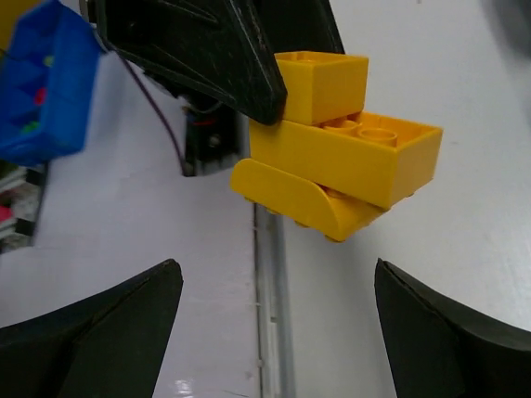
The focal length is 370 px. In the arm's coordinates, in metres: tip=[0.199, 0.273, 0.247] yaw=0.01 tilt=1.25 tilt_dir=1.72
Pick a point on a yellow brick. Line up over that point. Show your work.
Yellow brick: pixel (325, 83)
Going straight down, the gripper lands at: (385, 318)
Gap right in the picture ~ 0.035 m (as if seen from straight overhead; perspective puts the point's pixel left of the landing spot)
Gap up in the picture ~ 0.050 m
Picture right, in the arm's axes = (cos(yaw), sin(yaw)) = (cos(0.01), sin(0.01)) = (1.000, 0.010)
Picture up, in the arm's axes = (-sin(yaw), cos(yaw)) = (-0.010, 1.000)
Move = gap right * picture right + gap up * picture up = 0.035 * (1.000, 0.010) + 0.050 * (-0.010, 1.000) = (0.035, 0.050) m
Goal = tip + move = (0.199, 0.273) + (0.035, 0.050) = (0.234, 0.323) m
Distance to move = sqrt(0.035**2 + 0.050**2) = 0.061 m
Lined up already (within 0.02 m)? 0.061 >= 0.02, so no
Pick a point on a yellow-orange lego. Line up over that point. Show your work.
Yellow-orange lego: pixel (331, 167)
Going straight down, the gripper lands at: (385, 318)
Gap right in the picture ~ 0.033 m (as if seen from straight overhead; perspective puts the point's pixel left of the landing spot)
Gap up in the picture ~ 0.025 m
Picture right, in the arm's axes = (cos(yaw), sin(yaw)) = (cos(0.01), sin(0.01)) = (1.000, 0.010)
Picture up, in the arm's axes = (-sin(yaw), cos(yaw)) = (-0.010, 1.000)
Move = gap right * picture right + gap up * picture up = 0.033 * (1.000, 0.010) + 0.025 * (-0.010, 1.000) = (0.033, 0.025) m
Goal = tip + move = (0.199, 0.273) + (0.033, 0.025) = (0.232, 0.298) m
Distance to move = sqrt(0.033**2 + 0.025**2) = 0.041 m
Lined up already (within 0.02 m)? 0.041 >= 0.02, so no
